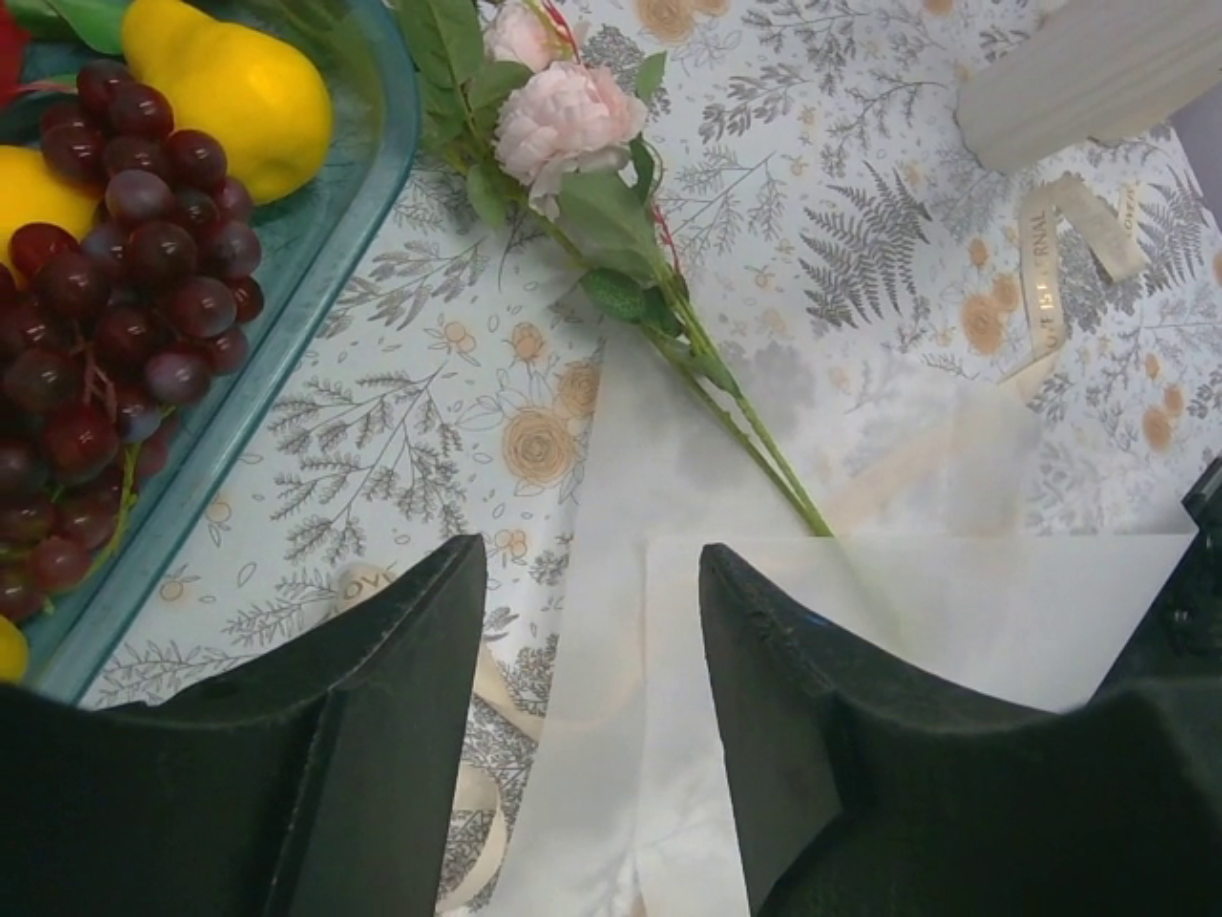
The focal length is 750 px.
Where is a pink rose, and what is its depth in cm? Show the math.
Position in the image: (569, 123)
Endpoints: (510, 174), (620, 89)
Size in the image = √((620 − 510)² + (174 − 89)²) = 139 px
Physical size ≈ 6.3 cm
Depth = focal length × physical size / size in the image = 750 × 6.3 / 139 = 34.0 cm
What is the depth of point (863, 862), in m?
0.063
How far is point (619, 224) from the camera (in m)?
0.358
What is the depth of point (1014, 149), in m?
0.550
